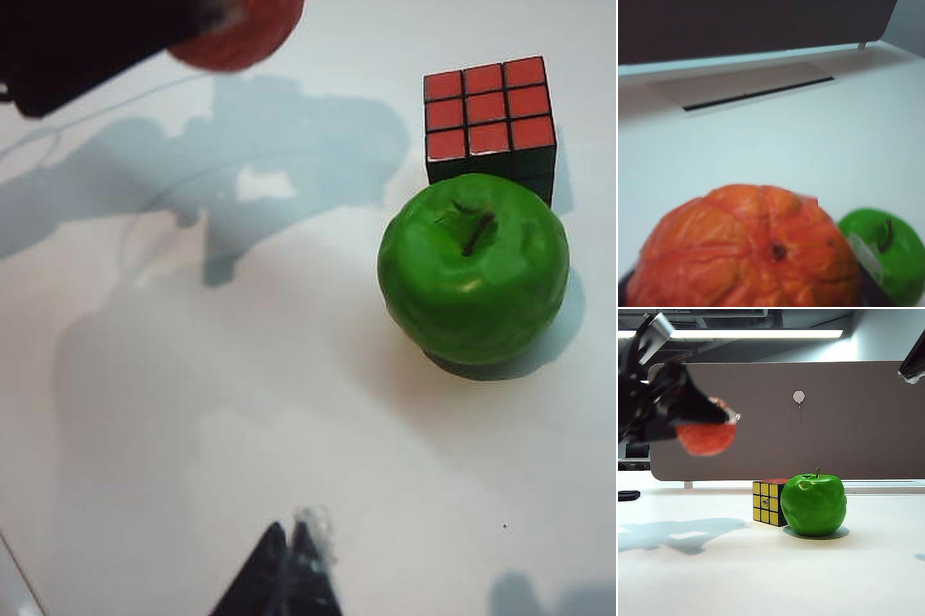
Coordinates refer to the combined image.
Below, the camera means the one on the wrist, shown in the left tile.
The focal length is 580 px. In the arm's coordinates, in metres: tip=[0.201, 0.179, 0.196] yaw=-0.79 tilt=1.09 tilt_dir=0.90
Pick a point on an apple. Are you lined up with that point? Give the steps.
Apple: at (474, 270)
Going straight down, the gripper lands at: (422, 602)
Gap right in the image ≈ 0.034 m
Gap up in the image ≈ 0.108 m
Image right, in the arm's axes = (cos(yaw), sin(yaw)) = (cos(-0.79), sin(-0.79)) = (0.704, -0.710)
Image up, in the arm's axes = (-sin(yaw), cos(yaw)) = (0.710, 0.704)
Move = gap right × image right + gap up × image up = 0.034 × (0.704, -0.710) + 0.108 × (0.710, 0.704) = (0.101, 0.052) m
Goal = tip + move = (0.201, 0.179) + (0.101, 0.052) = (0.302, 0.231) m
Length of the move = √(0.101² + 0.052²) = 0.114 m
Lined up (within 0.02 m)? 0.114 ≥ 0.02, so no
